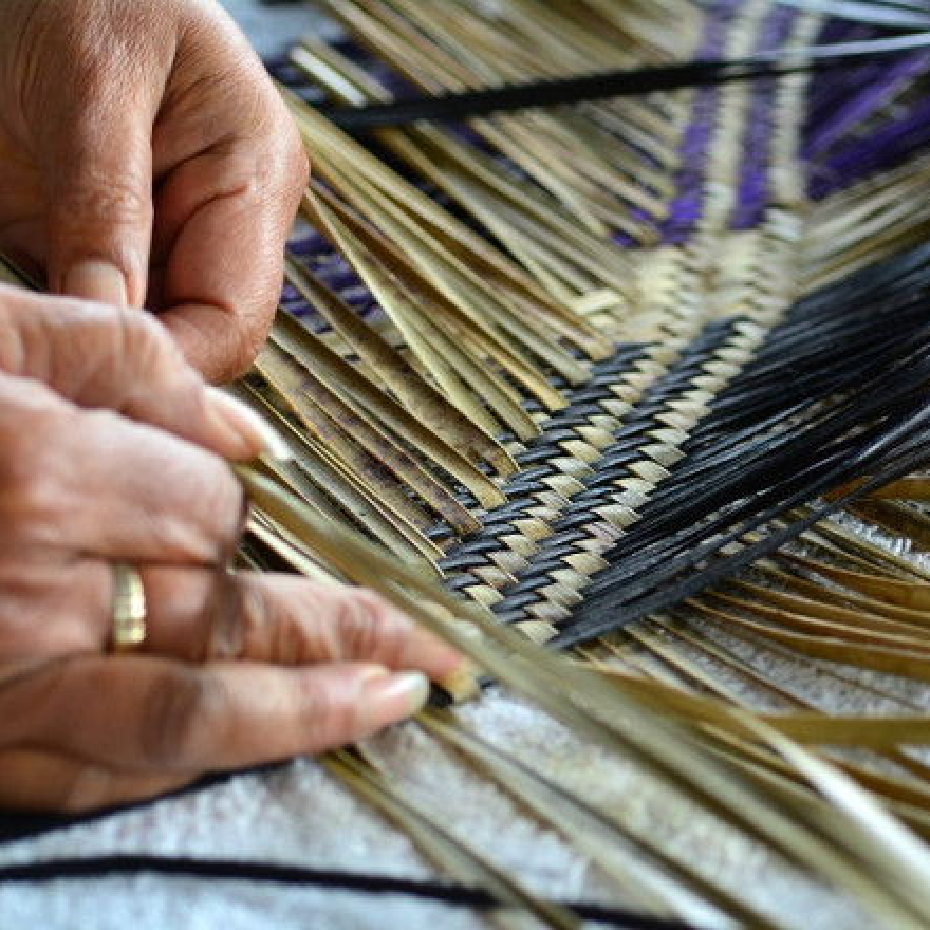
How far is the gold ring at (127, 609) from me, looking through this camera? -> 39.2 centimeters.
